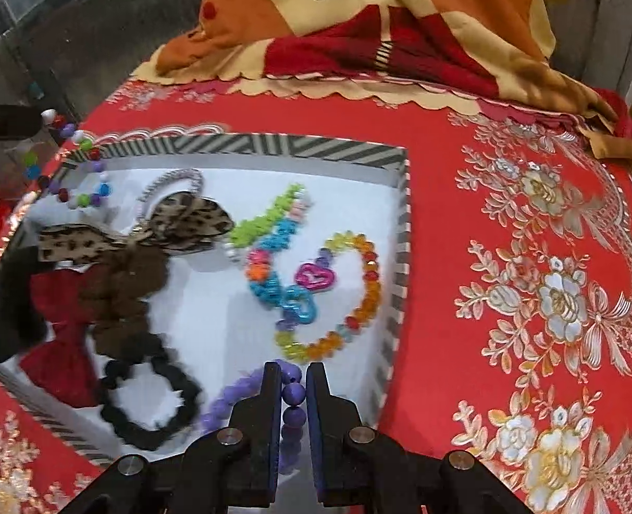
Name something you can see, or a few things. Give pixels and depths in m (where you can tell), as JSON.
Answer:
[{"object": "leopard bow", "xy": [178, 221], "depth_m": 0.181}, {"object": "purple bead bracelet", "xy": [231, 393]}, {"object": "red floral cloth", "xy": [544, 286], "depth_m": 0.180}]

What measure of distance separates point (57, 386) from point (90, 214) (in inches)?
5.39

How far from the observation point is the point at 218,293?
0.619 ft

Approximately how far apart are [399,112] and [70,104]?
1.111 m

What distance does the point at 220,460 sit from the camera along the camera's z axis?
0.201ft

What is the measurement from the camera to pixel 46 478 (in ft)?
0.397

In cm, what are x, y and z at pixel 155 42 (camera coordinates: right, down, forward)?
(-37.2, -54.5, 58.9)

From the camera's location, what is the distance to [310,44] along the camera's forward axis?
1.057 ft

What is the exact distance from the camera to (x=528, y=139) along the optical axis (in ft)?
0.868

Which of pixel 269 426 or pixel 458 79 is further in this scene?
pixel 458 79

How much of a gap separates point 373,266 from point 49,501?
0.910 feet

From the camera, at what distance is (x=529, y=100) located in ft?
0.926

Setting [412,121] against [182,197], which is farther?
[412,121]

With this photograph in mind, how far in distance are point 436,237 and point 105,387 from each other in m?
0.229

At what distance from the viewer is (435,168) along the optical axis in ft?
0.794

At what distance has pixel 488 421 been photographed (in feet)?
0.459

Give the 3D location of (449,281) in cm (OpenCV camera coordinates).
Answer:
(8.4, 1.3, 18.8)

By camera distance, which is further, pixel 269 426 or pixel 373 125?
pixel 373 125
